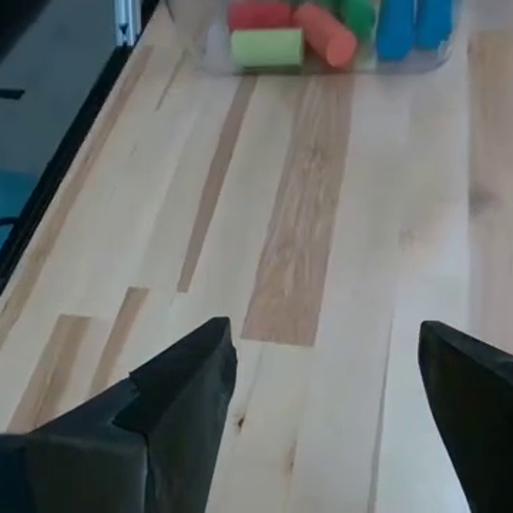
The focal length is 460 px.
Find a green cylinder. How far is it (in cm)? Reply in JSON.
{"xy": [264, 49], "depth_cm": 39.2}
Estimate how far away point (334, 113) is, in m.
0.37
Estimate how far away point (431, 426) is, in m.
0.24
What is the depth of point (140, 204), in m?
0.35
